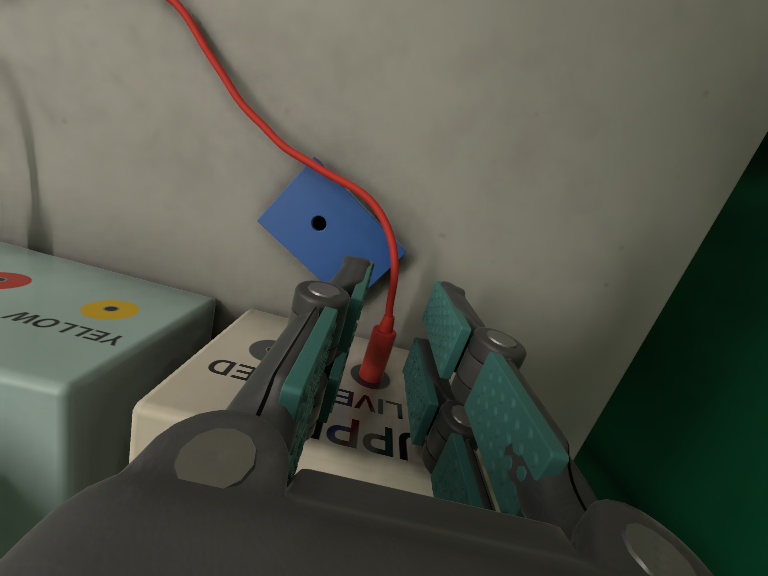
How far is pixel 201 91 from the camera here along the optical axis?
16.6cm

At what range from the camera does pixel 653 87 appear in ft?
0.544

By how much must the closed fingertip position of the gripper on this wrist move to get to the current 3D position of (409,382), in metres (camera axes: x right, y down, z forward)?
(0.009, 0.020, 0.006)

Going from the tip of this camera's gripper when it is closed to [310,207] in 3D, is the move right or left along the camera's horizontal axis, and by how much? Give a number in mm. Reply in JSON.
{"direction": "left", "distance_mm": 43}

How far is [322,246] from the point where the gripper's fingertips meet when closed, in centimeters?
7.5

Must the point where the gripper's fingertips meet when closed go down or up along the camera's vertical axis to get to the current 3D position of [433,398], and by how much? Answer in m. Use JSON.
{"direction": "down", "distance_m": 0.018}

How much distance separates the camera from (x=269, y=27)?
158 millimetres

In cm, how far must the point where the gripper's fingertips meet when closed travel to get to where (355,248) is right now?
6.7

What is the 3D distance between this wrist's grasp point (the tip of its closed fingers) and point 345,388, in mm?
41

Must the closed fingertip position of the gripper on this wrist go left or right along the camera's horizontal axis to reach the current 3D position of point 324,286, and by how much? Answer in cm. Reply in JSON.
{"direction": "left", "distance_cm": 1.9}

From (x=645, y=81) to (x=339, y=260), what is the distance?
0.193m

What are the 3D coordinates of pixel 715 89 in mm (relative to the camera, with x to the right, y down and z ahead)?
(180, -108, 166)

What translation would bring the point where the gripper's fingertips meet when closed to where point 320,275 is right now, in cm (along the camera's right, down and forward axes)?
(-4.0, -2.8, 5.3)

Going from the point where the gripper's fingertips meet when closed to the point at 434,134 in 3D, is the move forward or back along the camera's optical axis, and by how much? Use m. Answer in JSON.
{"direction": "forward", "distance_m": 0.045}

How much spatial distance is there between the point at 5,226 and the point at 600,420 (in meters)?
0.593

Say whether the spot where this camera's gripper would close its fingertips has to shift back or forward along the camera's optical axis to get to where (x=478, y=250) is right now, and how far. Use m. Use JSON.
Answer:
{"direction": "forward", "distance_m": 0.064}

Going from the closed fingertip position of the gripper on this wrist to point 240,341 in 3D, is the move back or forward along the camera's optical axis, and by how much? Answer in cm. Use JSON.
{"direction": "forward", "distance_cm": 3.3}

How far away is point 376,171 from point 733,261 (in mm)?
374

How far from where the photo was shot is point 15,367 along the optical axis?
0.350 ft

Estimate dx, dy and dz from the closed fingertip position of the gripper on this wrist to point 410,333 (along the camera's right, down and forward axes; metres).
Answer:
(0.016, 0.010, 0.080)
